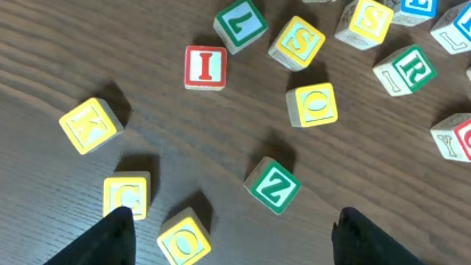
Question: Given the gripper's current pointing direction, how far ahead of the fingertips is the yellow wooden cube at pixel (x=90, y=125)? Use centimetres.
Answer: 15.4 centimetres

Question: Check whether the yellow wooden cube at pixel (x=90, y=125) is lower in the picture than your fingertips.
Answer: No

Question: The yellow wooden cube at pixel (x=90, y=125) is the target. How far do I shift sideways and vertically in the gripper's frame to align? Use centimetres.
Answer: Left 9.9 centimetres, then down 5.9 centimetres

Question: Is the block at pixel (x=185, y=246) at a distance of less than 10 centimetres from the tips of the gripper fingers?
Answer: No

